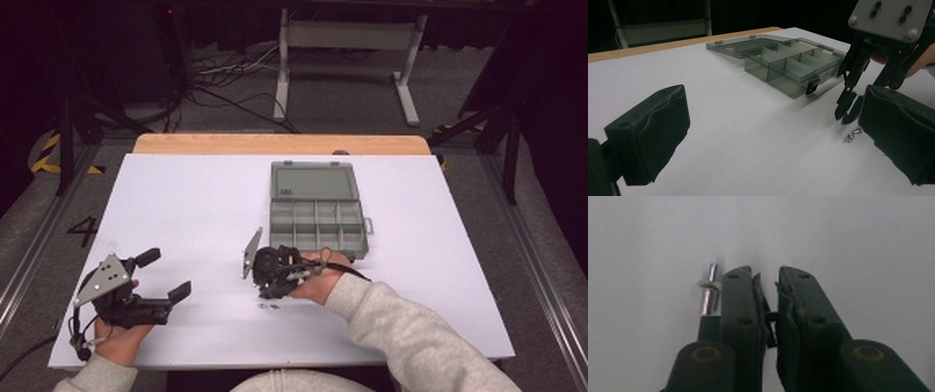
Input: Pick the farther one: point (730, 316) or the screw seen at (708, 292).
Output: the screw seen at (708, 292)
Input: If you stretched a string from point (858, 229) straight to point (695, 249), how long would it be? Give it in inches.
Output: 2.2 in
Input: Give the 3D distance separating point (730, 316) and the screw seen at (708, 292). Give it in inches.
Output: 1.7 in
